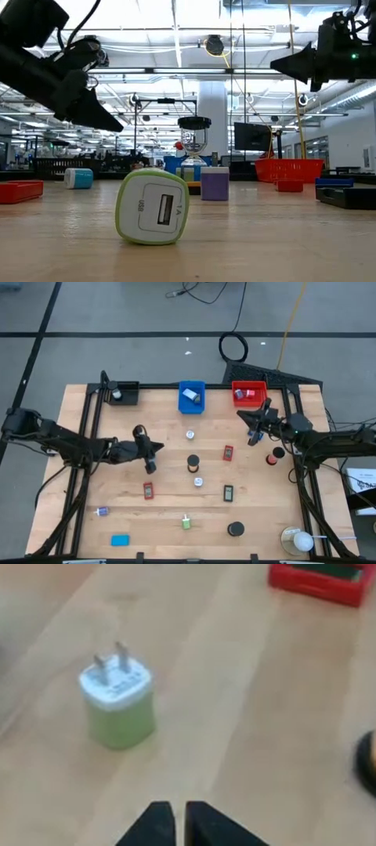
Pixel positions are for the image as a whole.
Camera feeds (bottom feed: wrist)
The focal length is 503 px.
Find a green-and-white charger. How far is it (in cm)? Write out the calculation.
Position in the image: (118, 701)
Opposite edges: (110, 654), (129, 747)
Apparent size = √((129 − 110)² + (747 − 654)²) = 95 px
Real size ≈ 4.6 cm
Depth = focal length × real size / apparent size = 503 × 4.6 / 95 = 24.4 cm
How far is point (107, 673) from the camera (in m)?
0.234
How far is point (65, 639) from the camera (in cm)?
32.0
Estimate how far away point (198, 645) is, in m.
0.302
